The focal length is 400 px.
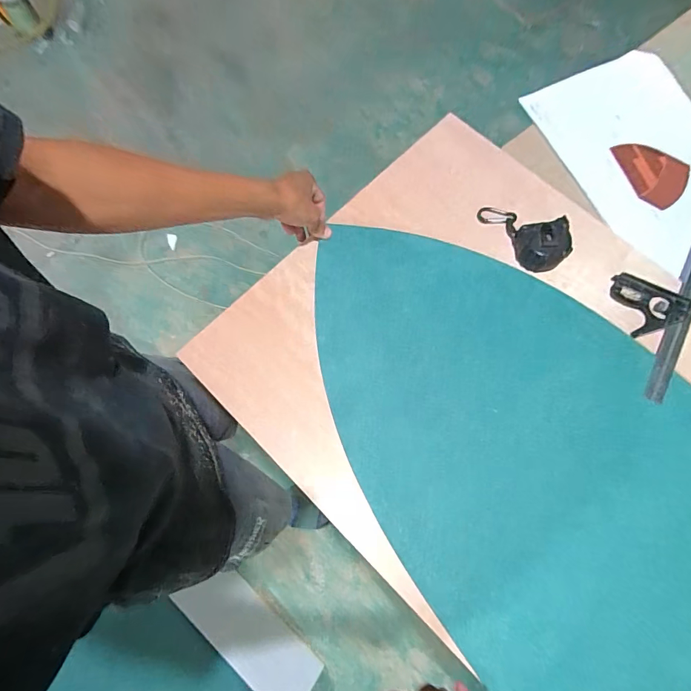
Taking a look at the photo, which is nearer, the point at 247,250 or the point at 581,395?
the point at 581,395

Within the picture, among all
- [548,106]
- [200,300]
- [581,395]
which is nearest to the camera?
[581,395]

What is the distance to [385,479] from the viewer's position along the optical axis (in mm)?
511

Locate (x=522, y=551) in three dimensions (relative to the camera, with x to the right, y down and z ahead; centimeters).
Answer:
(22.1, 25.8, 47.1)

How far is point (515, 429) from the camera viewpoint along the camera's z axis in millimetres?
520

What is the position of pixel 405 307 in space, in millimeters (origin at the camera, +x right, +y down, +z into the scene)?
(87, -51, 590)

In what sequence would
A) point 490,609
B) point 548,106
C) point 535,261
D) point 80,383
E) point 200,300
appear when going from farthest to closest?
1. point 200,300
2. point 548,106
3. point 535,261
4. point 490,609
5. point 80,383

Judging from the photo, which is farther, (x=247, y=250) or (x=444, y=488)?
(x=247, y=250)

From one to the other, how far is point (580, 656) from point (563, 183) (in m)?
0.687

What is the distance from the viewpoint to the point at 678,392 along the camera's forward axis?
53.1 cm

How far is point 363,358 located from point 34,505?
1.345ft

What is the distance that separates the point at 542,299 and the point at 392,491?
1.144 feet

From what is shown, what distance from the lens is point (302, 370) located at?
0.570m

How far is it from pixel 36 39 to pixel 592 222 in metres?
2.569

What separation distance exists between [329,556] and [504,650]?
0.863 meters

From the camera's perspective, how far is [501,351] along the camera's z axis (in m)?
0.558

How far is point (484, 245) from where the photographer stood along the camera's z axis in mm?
621

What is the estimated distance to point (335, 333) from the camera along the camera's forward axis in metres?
0.587

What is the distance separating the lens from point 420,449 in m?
0.525

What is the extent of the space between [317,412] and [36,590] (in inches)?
14.41

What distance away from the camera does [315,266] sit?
0.621m

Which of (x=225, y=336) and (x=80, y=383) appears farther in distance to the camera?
(x=225, y=336)

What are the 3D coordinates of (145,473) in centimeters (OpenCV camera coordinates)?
(-17.1, 11.1, 33.0)
